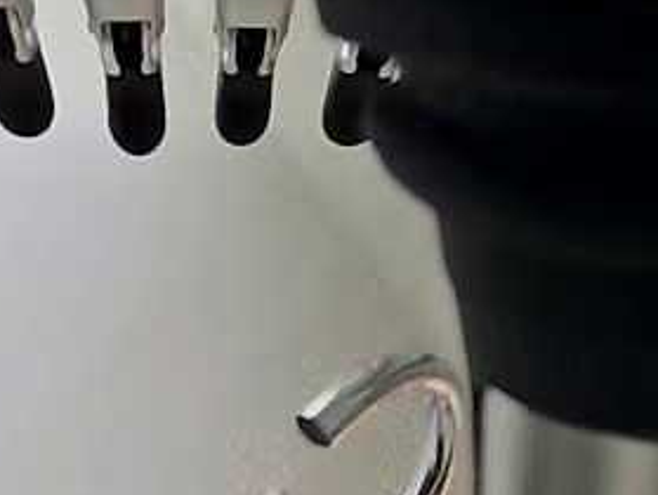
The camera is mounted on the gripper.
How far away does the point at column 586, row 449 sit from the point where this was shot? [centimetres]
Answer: Close to 6.7 centimetres.
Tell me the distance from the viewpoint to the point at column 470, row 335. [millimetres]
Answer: That's 71 millimetres.
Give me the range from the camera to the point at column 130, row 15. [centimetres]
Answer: Roughly 15.2 centimetres from the viewpoint.
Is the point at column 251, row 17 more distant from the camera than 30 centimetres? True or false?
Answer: false
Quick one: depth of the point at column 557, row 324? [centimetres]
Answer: Depth: 6.3 centimetres.
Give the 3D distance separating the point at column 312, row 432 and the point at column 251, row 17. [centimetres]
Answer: ~22.6 centimetres
